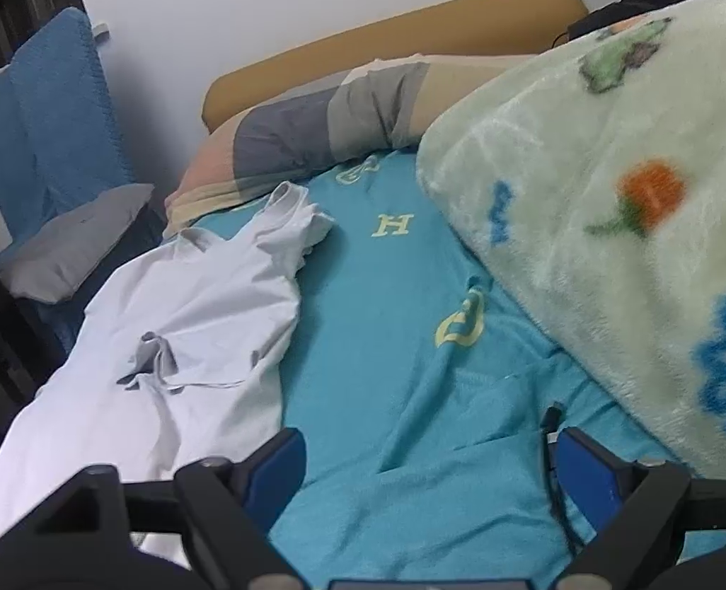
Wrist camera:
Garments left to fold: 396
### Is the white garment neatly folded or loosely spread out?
Loosely spread out and rumpled

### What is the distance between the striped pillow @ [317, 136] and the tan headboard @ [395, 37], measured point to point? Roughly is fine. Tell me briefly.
From the striped pillow @ [317, 136] to the tan headboard @ [395, 37] it is 37 centimeters.

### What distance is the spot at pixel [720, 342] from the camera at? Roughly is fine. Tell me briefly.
The distance from the camera to the spot at pixel [720, 342] is 19 centimeters.

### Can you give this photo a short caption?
A white garment and a black cable lie on a bed with a teal sheet.

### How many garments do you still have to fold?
396 garments

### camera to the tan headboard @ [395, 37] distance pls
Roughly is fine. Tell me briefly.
The camera is separated from the tan headboard @ [395, 37] by 95 centimeters.

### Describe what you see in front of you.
I see a bed with a teal sheet, a pillow with wide multicolored bands, a pale fleece blanket with colorful motifs, a white garment and a black cable, with my gripper's fingers at the bottom of the view.

